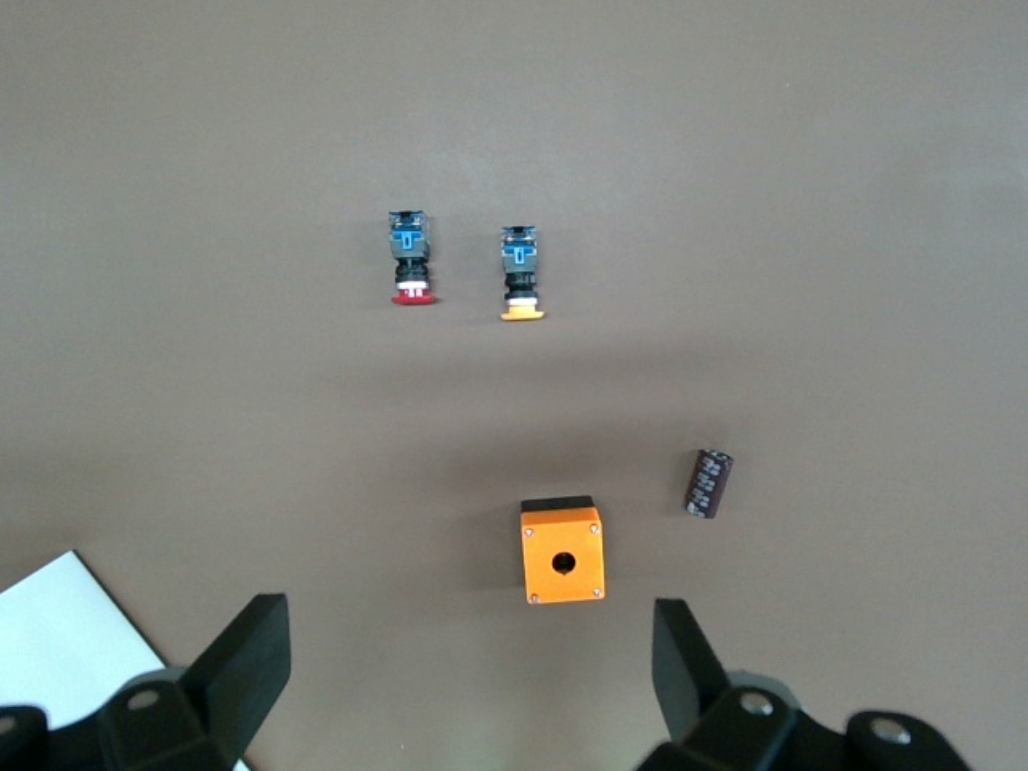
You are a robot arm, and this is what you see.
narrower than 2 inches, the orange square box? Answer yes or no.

no

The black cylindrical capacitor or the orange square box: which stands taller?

orange square box

